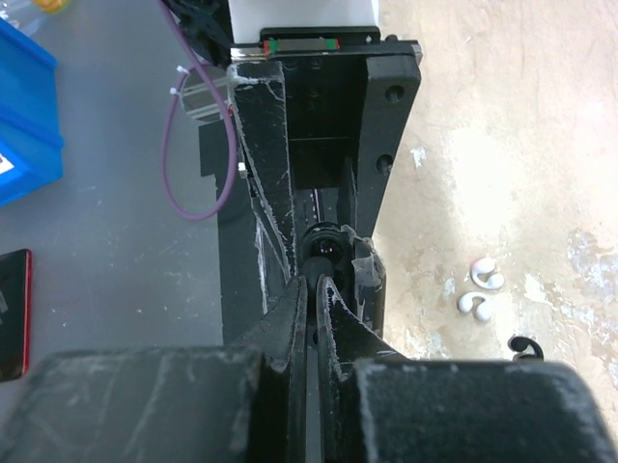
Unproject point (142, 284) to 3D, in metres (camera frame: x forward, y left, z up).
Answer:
(0.422, 0.194, -0.052)

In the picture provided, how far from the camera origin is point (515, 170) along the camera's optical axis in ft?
1.13

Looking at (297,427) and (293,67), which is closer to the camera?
(297,427)

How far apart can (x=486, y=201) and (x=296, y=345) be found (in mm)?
314

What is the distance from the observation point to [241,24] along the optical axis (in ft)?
0.48

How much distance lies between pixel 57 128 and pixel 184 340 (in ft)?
1.16

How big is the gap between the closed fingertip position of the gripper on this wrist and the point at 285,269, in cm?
4.1

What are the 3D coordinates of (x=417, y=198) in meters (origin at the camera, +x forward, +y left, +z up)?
(0.363, -0.096, 0.038)

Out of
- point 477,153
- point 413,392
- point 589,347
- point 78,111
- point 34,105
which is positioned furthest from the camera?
point 78,111

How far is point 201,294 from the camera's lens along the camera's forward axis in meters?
0.40

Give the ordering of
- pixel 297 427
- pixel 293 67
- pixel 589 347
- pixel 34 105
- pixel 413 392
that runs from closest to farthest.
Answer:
pixel 413 392
pixel 297 427
pixel 293 67
pixel 589 347
pixel 34 105

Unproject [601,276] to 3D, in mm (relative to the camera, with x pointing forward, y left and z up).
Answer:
(307, -232, -32)

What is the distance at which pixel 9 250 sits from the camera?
48.8 centimetres

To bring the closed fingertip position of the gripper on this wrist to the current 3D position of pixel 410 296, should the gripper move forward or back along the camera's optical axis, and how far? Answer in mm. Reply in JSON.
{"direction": "forward", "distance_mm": 196}

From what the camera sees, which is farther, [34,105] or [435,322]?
[34,105]

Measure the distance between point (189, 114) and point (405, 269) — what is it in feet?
1.03

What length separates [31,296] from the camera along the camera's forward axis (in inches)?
18.14

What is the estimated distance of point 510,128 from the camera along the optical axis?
353 millimetres

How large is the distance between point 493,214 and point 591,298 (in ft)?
0.33

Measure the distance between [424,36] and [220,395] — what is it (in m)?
0.45

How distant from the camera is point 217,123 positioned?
440mm

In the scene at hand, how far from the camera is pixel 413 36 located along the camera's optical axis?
0.40 m

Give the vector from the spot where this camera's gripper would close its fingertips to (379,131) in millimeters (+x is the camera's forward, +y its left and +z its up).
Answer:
(12, -28, 63)

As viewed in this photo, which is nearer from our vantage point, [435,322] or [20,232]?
[435,322]

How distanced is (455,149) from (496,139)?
0.04 metres

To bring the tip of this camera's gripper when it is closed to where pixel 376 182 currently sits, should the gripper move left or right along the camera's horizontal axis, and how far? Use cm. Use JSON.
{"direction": "right", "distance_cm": 2.9}

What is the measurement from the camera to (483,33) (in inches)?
15.05
